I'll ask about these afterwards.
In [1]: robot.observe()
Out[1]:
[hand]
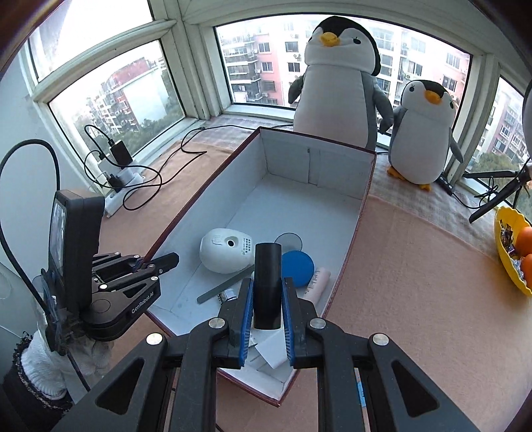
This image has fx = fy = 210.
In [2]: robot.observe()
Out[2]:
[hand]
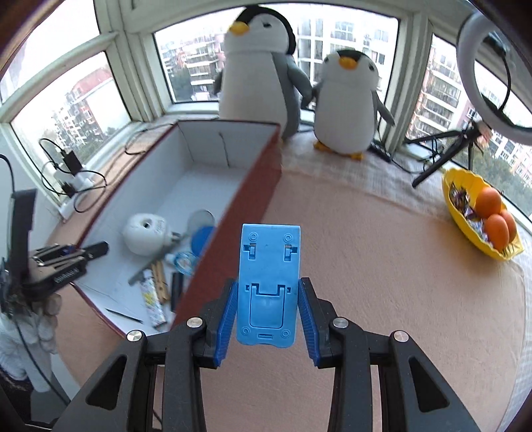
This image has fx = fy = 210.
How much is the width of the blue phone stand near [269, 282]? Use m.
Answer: About 0.034m.
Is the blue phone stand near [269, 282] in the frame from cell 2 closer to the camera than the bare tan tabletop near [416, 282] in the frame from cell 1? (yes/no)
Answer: Yes.
